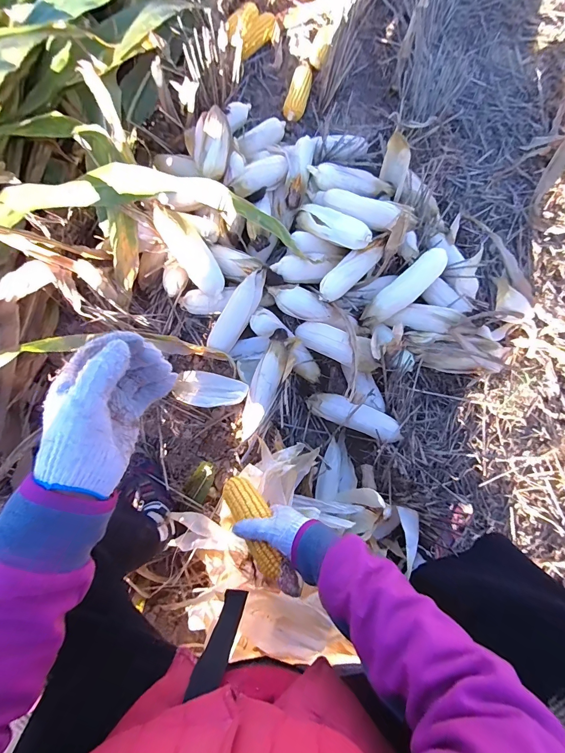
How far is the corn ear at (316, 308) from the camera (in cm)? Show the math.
Opposite edges: (267, 288), (357, 328)
True size: about 21.9 cm
Apparent size = sqrt((357 - 267)^2 + (328 - 288)^2) = 98 px
Focal length: about 350 px
Depth = focal length * true size / apparent size = 350 * 21.9 / 98 = 78.2 cm
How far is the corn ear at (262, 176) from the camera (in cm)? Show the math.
Opposite edges: (231, 186), (287, 165)
True size: about 14.0 cm
Apparent size = sqrt((287 - 231)^2 + (186 - 165)^2) = 60 px
Depth = focal length * true size / apparent size = 350 * 14.0 / 60 = 81.7 cm
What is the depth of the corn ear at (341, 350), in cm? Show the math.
Opposite edges: (294, 333), (378, 364)
True size: about 19.3 cm
Apparent size = sqrt((378 - 294)^2 + (364 - 333)^2) = 90 px
Depth = focal length * true size / apparent size = 350 * 19.3 / 90 = 75.1 cm
